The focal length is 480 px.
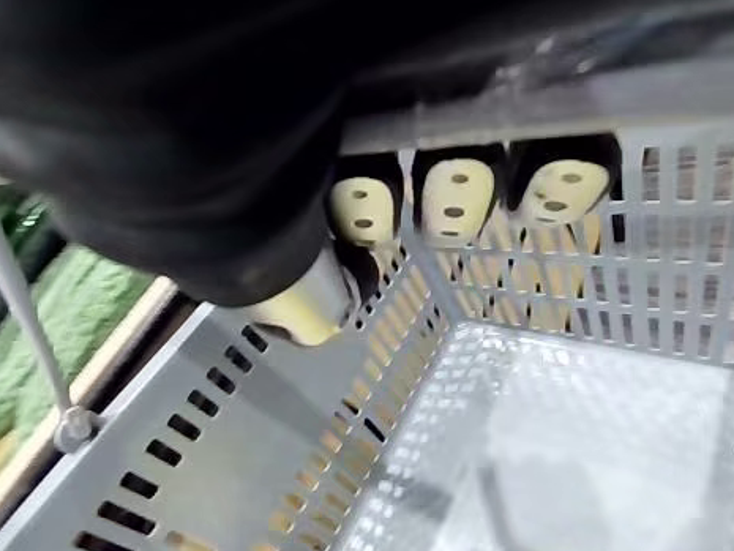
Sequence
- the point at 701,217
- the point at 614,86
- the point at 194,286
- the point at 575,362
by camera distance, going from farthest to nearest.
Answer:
the point at 575,362
the point at 701,217
the point at 194,286
the point at 614,86

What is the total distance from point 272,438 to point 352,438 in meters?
0.069

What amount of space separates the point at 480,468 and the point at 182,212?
0.284m

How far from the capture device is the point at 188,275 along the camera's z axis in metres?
0.074

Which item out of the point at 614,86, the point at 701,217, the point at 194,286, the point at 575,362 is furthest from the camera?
the point at 575,362

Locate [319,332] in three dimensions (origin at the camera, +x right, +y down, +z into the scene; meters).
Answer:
(-0.011, 0.013, 0.107)

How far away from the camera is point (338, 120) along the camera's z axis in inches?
2.77

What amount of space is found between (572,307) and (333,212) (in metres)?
0.246

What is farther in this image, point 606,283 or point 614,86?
point 606,283

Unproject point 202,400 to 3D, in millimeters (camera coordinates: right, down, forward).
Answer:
(-77, 58, 223)

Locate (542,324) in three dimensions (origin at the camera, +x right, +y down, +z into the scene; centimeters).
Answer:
(11.8, 3.3, 32.5)

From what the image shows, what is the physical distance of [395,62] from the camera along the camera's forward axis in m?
0.062

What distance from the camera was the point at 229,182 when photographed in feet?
0.200

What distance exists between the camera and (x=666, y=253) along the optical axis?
0.809 feet

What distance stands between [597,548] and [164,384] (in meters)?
0.228

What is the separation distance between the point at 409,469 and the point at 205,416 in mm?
153

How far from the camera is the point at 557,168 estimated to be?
0.082m

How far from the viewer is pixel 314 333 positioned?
4.16 inches

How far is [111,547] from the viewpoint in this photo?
0.640 ft

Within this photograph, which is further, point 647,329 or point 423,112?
point 647,329

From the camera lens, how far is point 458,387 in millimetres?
337

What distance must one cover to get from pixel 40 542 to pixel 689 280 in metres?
0.311
